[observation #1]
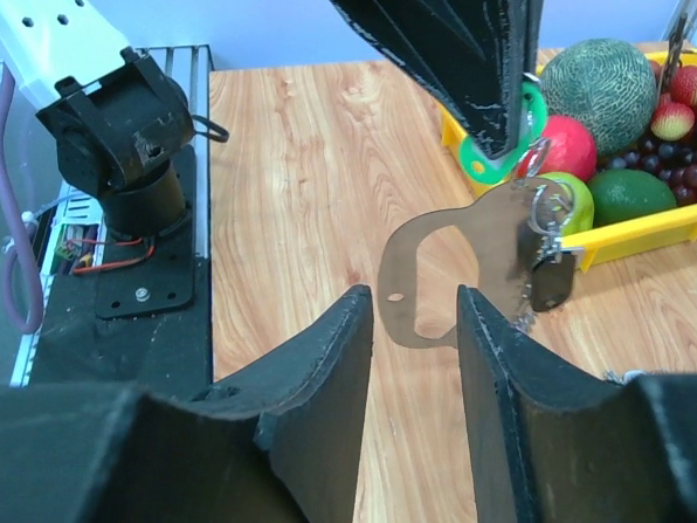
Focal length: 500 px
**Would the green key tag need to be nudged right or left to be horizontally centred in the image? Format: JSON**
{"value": "left"}

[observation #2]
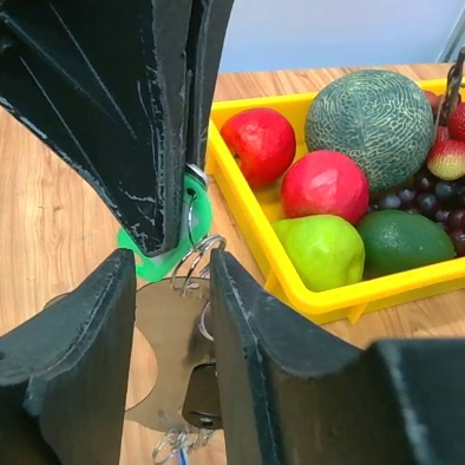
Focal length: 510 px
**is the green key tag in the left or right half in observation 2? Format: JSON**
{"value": "left"}

